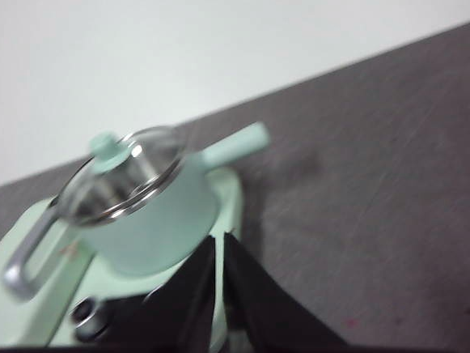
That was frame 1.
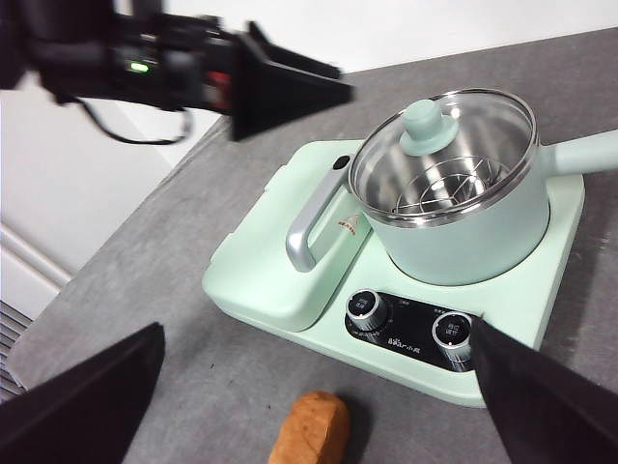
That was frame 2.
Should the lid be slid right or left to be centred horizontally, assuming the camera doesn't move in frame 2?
left

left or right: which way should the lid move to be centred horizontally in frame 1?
right

